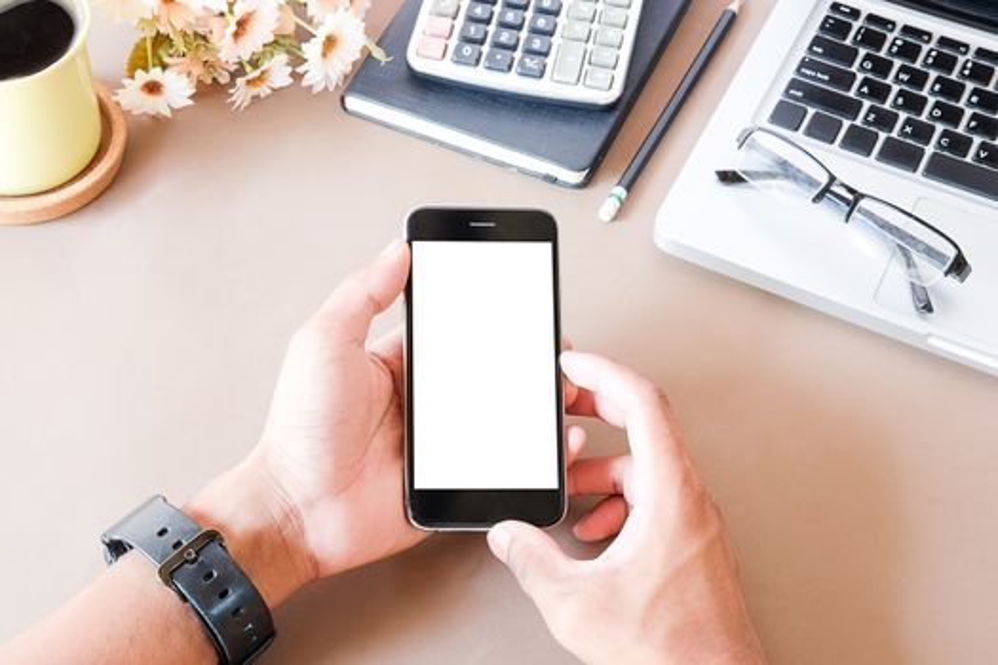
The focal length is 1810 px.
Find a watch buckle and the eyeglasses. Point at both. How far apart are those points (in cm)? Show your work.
Watch buckle: pixel (187, 555), depth ≈ 71.4 cm
Eyeglasses: pixel (854, 206), depth ≈ 81.3 cm
Difference across the image ≈ 31.7 cm
Depth difference = 81.3 - 71.4 = 9.9 cm
Distance = sqrt(difference across the image^2 + depth difference^2) = sqrt(31.7^2 + 9.9^2) = 33.2 cm
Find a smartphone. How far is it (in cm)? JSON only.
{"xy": [481, 369], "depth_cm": 75.2}
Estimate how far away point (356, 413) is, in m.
0.74
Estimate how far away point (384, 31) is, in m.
0.89
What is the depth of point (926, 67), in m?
0.86
